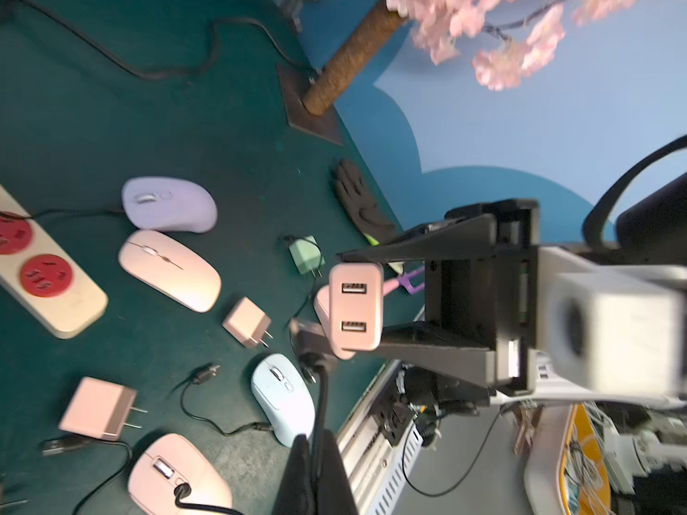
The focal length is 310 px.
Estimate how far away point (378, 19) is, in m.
0.482
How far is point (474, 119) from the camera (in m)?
0.610
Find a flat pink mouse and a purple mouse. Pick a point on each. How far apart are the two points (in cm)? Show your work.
Flat pink mouse: at (170, 269), depth ≈ 33.8 cm
Purple mouse: at (170, 204), depth ≈ 35.4 cm
Gap across the image ≈ 6.9 cm
Depth gap = 35.4 - 33.8 = 1.6 cm
Distance = √(gap across the image² + depth gap²) = √(6.9² + 1.6²) = 7.1 cm
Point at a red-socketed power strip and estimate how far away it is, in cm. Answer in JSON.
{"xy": [74, 315], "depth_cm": 27.6}
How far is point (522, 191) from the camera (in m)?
0.610
